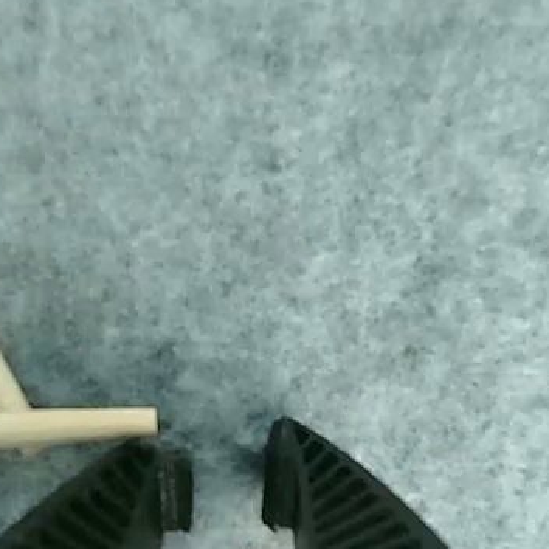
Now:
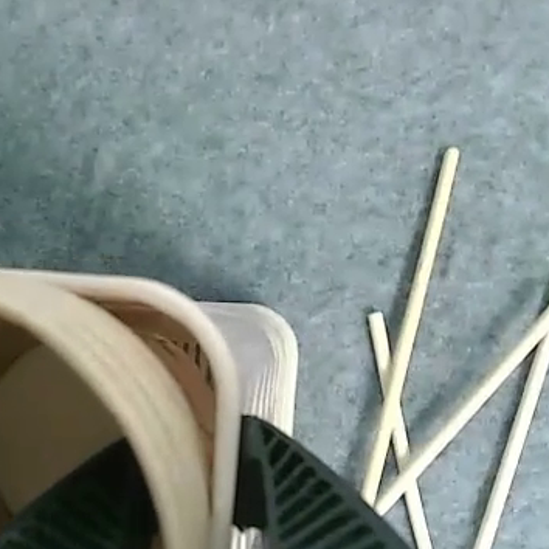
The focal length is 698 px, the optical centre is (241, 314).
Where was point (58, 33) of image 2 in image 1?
out of view
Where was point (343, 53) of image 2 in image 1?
out of view
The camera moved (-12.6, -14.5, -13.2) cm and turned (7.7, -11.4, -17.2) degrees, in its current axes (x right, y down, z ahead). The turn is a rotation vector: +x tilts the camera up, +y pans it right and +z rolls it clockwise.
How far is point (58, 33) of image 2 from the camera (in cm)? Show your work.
Match in image 1: out of view, so can't triangulate
Estimated depth ~ 30.0 cm
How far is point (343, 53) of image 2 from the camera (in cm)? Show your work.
Match in image 1: out of view, so can't triangulate
Estimated depth ~ 28.2 cm
